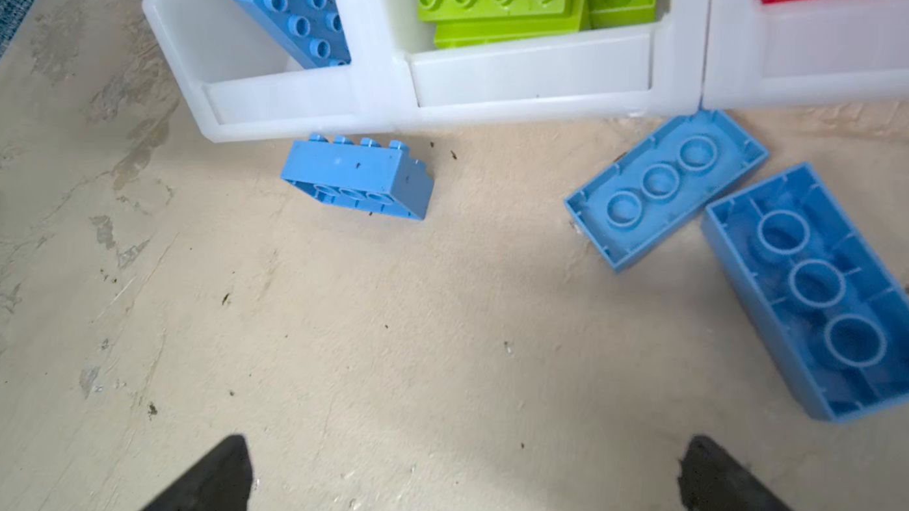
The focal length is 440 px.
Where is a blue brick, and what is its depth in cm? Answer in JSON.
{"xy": [367, 176], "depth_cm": 18.7}
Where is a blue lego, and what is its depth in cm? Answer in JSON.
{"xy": [857, 352], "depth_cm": 12.0}
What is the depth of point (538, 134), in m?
0.200
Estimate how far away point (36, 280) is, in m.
0.310
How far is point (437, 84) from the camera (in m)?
0.178
